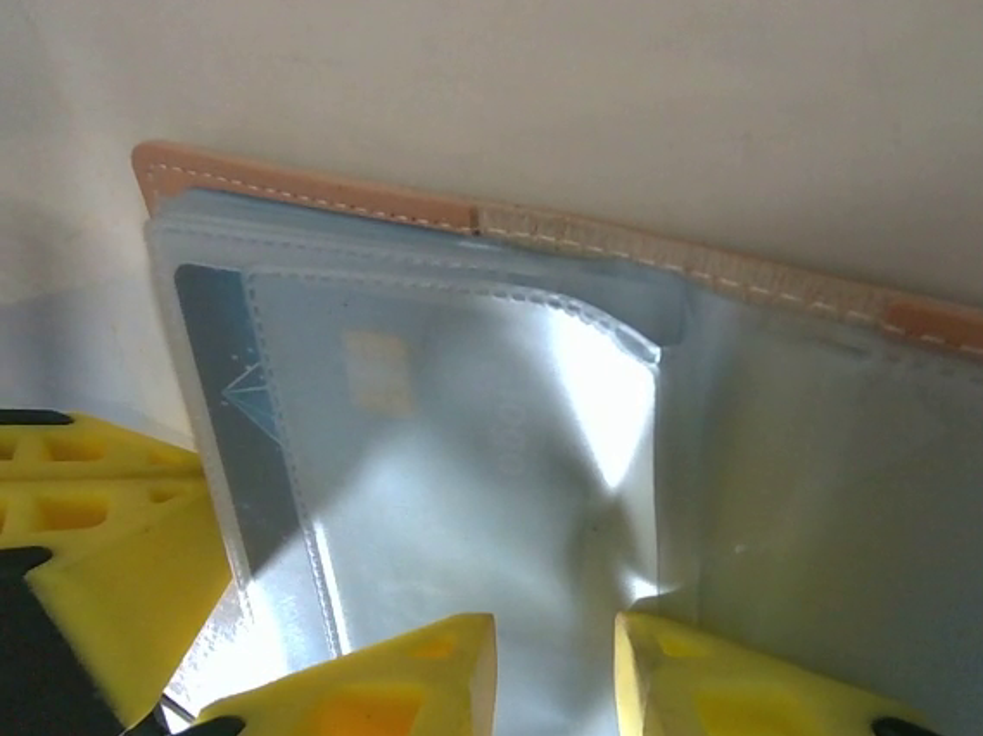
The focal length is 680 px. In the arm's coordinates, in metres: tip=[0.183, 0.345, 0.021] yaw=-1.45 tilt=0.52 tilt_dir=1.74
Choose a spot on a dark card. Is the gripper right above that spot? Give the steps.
Dark card: at (279, 439)
Spot straight below the gripper: (559, 646)
Error right in the image ≈ -0.046 m
Error up in the image ≈ 0.023 m
Image right, in the arm's axes = (cos(yaw), sin(yaw)) = (cos(-1.45), sin(-1.45)) = (0.121, -0.993)
Image up, in the arm's axes = (-sin(yaw), cos(yaw)) = (0.993, 0.121)
Move = error right × image right + error up × image up = -0.046 × (0.121, -0.993) + 0.023 × (0.993, 0.121) = (0.017, 0.048) m
Target = tip + move = (0.183, 0.345) + (0.017, 0.048) = (0.200, 0.393) m
Length of the move = √(0.017² + 0.048²) = 0.051 m
Lined up (within 0.02 m)? 0.051 ≥ 0.02, so no
